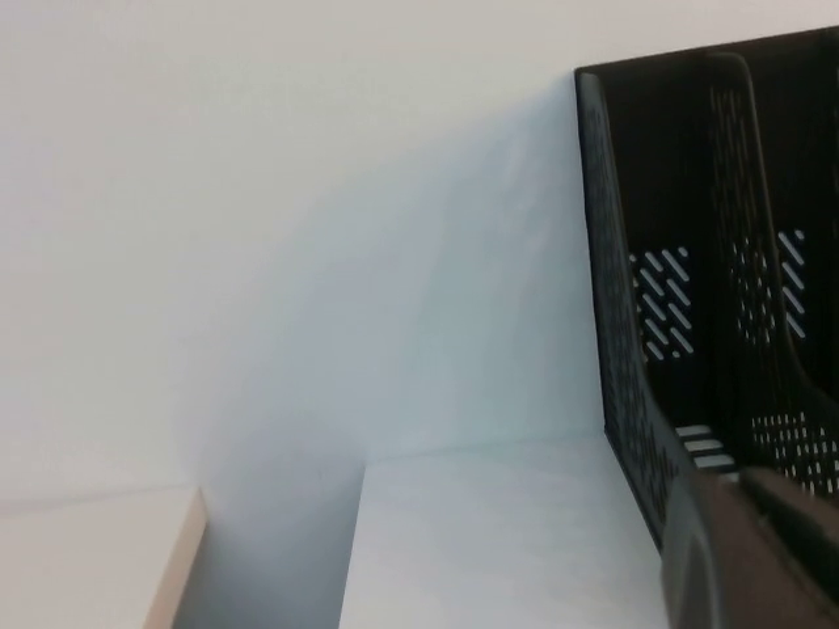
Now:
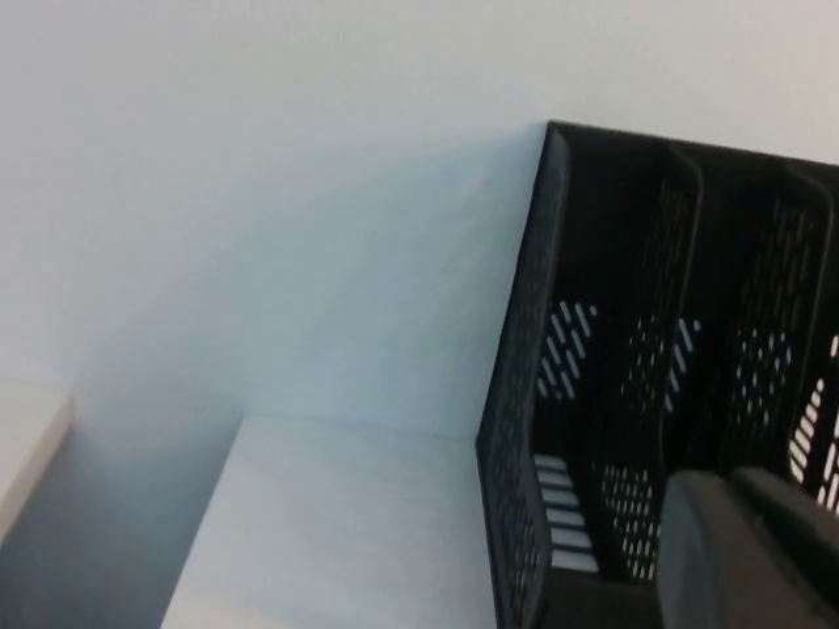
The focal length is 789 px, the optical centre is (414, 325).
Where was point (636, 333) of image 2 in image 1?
[734, 259]
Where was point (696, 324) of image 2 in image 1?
[798, 233]
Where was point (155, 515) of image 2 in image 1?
[307, 593]
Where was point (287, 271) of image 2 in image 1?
[361, 307]
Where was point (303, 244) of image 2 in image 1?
[368, 274]
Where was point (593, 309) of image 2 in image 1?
[682, 251]
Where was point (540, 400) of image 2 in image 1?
[656, 361]
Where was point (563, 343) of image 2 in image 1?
[662, 297]
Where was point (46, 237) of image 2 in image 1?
[131, 341]
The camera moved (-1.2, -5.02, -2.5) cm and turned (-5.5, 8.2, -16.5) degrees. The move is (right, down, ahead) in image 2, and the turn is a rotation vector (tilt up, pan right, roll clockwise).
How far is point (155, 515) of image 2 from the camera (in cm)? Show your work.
In image 1: (307, 593)
Lens distortion: small
Without the rotation = (307, 593) rotated by (5.5, -8.2, 16.5) degrees = (132, 462)
Shift in y = 462 − 515 = -53 px
Pixels from centre = 462 − 325 = 137 px
Depth = (focal length × move down − pixels from centre × move ahead) ÷ shift = (789 × (-5.02) − 137 × (-2.5)) ÷ (-53) = (-3960.78 − (-342.5)) ÷ (-53) = -3618.28 ÷ (-53) = 68.3 cm
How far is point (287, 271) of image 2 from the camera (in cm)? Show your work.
In image 1: (361, 307)
Lens distortion: small
Without the rotation = (361, 307) rotated by (5.5, -8.2, 16.5) degrees = (265, 199)
Shift in y = 199 − 271 = -72 px
Pixels from centre = 199 − 325 = -126 px
Depth = (focal length × move down − pixels from centre × move ahead) ÷ shift = (789 × (-5.02) − (-126) × (-2.5)) ÷ (-72) = (-3960.78 − 315) ÷ (-72) = -4275.78 ÷ (-72) = 59.4 cm
